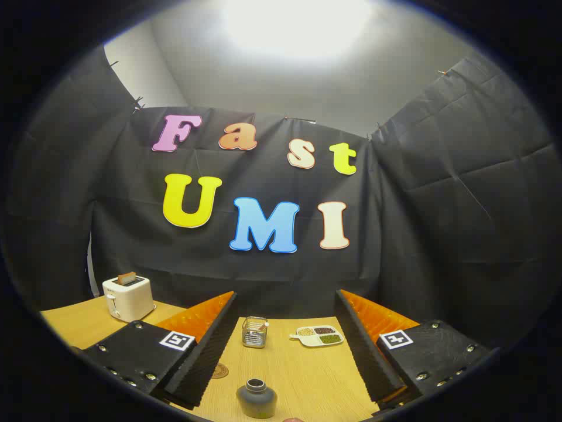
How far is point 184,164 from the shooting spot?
3.104 feet

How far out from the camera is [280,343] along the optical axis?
1.560ft

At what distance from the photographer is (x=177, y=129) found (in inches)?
39.56

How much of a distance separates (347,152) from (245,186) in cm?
66.2

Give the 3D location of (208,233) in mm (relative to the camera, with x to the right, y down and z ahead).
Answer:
(-345, 119, 856)

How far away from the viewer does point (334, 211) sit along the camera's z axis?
3.067ft

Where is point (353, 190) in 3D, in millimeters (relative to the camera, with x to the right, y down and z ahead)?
(396, -130, 990)

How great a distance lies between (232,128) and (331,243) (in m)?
0.95

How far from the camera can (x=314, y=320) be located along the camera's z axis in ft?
2.16

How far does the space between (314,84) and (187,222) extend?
201.4 cm

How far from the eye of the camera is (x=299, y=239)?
0.89m

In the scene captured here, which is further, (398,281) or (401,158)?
(401,158)

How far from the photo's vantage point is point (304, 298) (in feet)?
2.64

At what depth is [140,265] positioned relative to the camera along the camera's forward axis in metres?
0.76

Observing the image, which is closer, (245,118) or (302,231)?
(302,231)

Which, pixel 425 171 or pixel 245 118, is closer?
pixel 425 171

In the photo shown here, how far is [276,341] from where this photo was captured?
488mm

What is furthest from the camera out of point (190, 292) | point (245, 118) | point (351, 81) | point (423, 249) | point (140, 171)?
point (351, 81)

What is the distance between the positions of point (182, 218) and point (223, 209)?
21.7 centimetres

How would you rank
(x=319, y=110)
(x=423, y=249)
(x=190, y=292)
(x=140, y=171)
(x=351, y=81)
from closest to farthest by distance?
(x=423, y=249) < (x=190, y=292) < (x=140, y=171) < (x=351, y=81) < (x=319, y=110)

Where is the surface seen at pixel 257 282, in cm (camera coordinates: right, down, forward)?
(-11.1, 37.2, 81.1)

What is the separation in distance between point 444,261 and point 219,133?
1.33 metres

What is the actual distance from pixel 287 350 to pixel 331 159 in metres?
1.07
